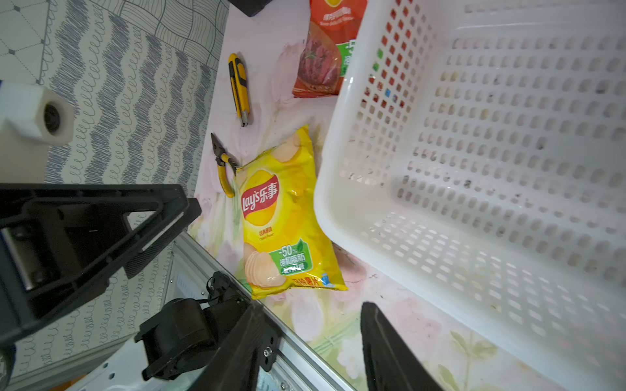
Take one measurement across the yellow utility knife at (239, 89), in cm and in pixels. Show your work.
Actual span ≈ 14.9 cm
Edges: (234, 53), (245, 126)
Apparent span = √((245 - 234)² + (126 - 53)²) = 74 px
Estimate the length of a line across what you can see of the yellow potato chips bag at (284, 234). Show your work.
Actual span ≈ 18.3 cm
Edges: (264, 151), (297, 286)
Apparent span = √((297 - 264)² + (286 - 151)²) = 139 px
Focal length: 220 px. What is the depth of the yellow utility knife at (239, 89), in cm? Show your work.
Depth = focal length × actual span / apparent span = 220 × 14.9 / 74 = 44.3 cm
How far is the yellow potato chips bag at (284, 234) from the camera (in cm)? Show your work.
Depth = focal length × actual span / apparent span = 220 × 18.3 / 139 = 29.0 cm
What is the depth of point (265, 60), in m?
0.42
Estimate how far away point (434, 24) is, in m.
0.23
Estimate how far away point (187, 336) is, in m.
0.30
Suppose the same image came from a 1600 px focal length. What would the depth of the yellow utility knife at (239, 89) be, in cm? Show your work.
Depth = focal length × actual span / apparent span = 1600 × 14.9 / 74 = 322.2 cm
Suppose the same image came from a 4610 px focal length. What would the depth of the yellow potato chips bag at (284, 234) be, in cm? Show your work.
Depth = focal length × actual span / apparent span = 4610 × 18.3 / 139 = 606.9 cm
